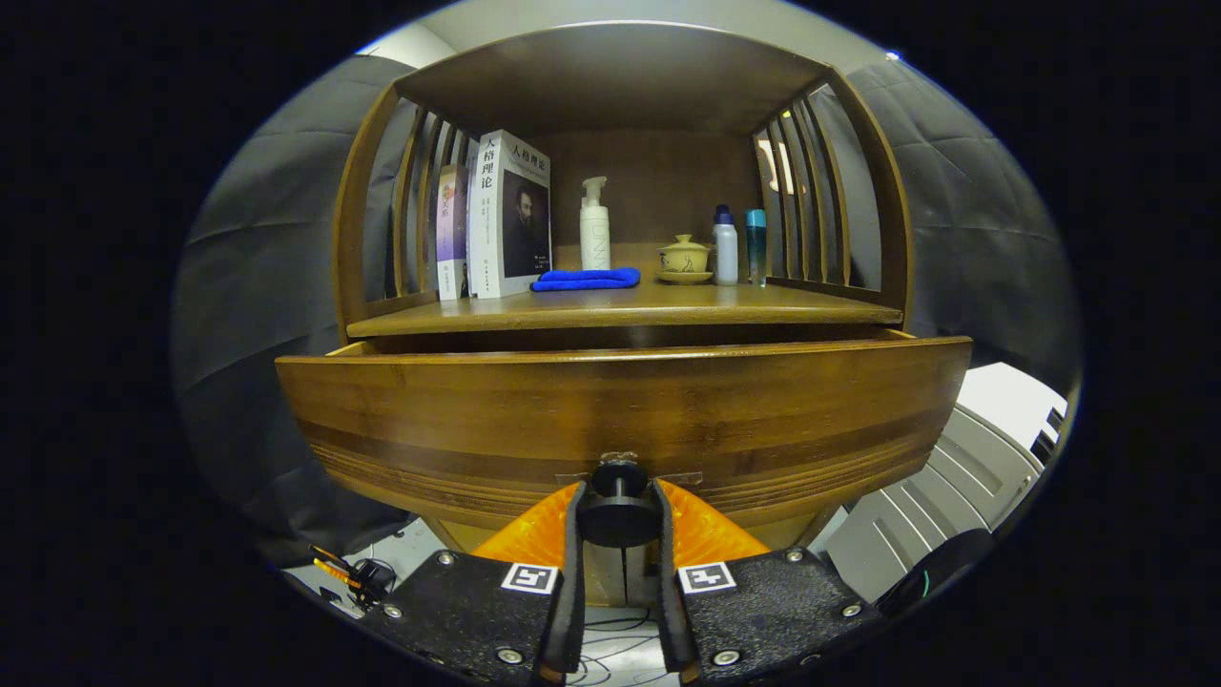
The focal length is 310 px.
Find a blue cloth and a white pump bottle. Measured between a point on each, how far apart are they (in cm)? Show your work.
Blue cloth: pixel (621, 278), depth ~ 39.4 cm
White pump bottle: pixel (595, 220), depth ~ 41.3 cm
Offset in the image plane ~ 11.5 cm
Depth offset = 41.3 - 39.4 = 1.9 cm
Total distance = sqrt(offset in the image plane**2 + depth offset**2) = sqrt(11.5**2 + 1.9**2) = 11.7 cm
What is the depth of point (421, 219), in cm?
31.9
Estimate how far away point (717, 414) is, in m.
0.14
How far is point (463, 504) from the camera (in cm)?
16.0
